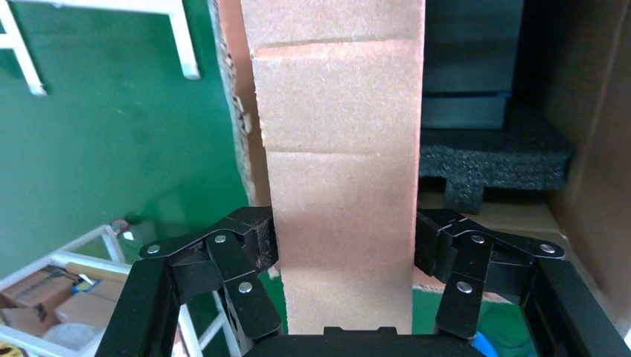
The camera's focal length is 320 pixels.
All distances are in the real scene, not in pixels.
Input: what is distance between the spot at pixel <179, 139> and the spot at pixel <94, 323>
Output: Roughly 71.8cm.
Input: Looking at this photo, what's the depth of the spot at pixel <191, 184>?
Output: Roughly 144.7cm.
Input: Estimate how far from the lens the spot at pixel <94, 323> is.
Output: Roughly 102.3cm.
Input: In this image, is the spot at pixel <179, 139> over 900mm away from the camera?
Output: Yes.
